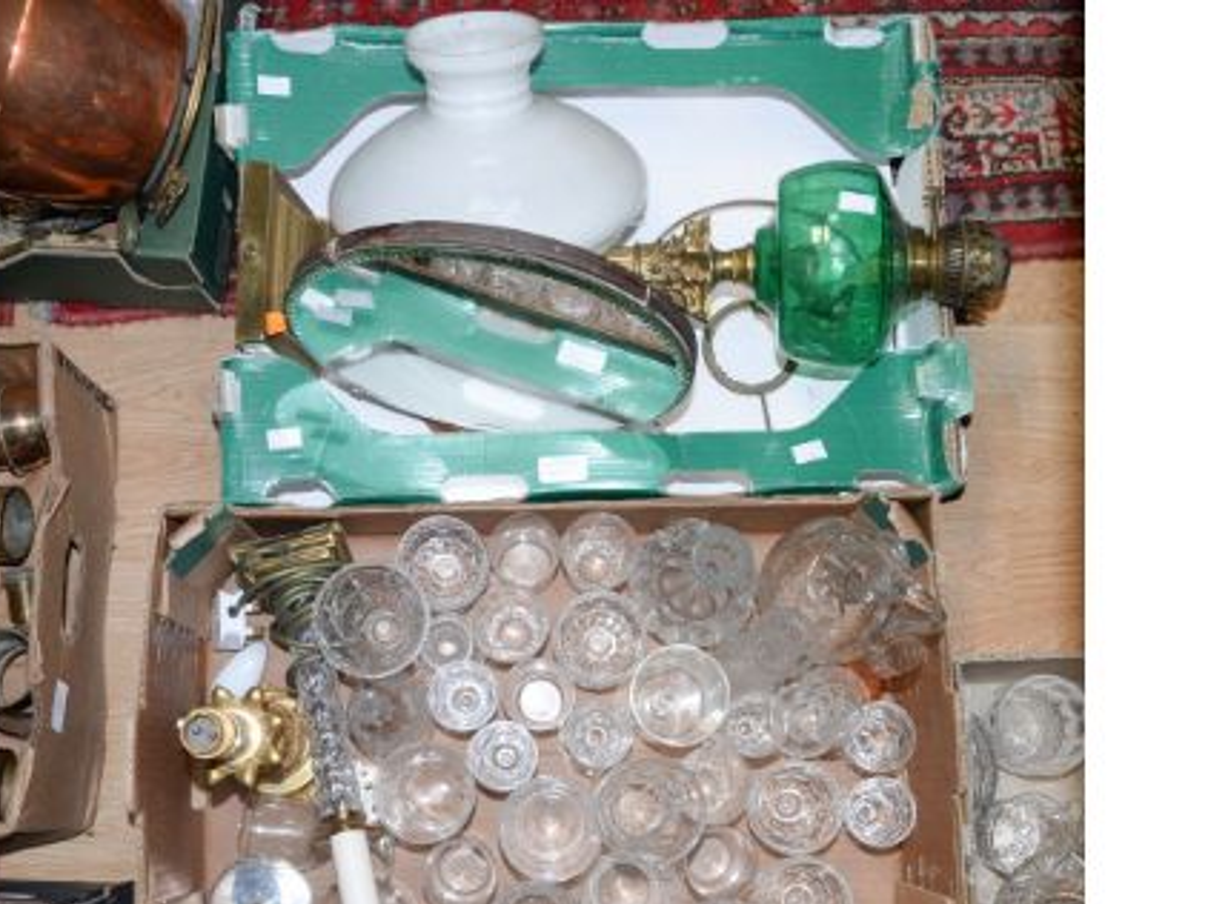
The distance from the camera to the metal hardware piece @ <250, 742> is 1.57 metres.
